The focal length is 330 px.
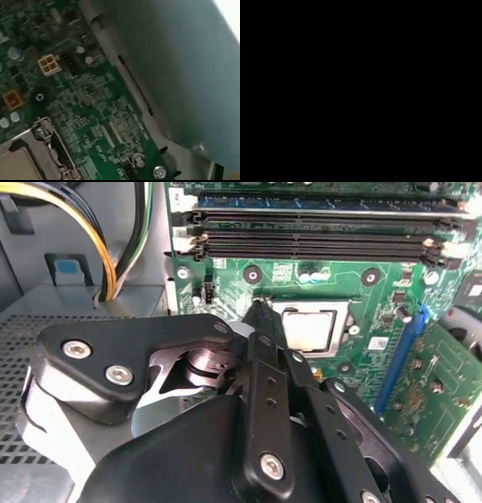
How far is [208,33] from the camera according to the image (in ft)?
0.258

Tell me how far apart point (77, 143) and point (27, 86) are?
0.048 m

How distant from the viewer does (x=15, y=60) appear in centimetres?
20.1

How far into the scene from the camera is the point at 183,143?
0.176 meters

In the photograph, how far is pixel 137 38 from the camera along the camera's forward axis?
5.94 inches

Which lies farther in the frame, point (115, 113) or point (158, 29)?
point (115, 113)

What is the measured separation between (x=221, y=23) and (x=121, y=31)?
4.44 inches

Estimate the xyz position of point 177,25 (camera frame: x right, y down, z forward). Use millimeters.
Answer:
(16, -18, 94)

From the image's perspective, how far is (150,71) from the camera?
0.163 m

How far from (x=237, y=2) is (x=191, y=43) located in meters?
0.025

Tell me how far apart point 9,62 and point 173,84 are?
0.115m

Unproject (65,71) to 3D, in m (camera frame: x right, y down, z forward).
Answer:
(-0.035, -0.012, 0.205)

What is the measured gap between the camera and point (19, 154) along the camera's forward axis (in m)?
0.193

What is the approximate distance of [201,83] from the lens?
0.103 metres

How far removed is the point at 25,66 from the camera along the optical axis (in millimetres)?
202

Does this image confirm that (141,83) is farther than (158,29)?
Yes

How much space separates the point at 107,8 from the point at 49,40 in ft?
0.157

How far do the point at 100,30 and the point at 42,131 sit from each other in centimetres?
7.5

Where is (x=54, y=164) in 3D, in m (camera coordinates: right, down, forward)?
(-0.041, 0.046, 0.200)

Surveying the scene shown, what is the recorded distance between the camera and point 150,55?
144 millimetres
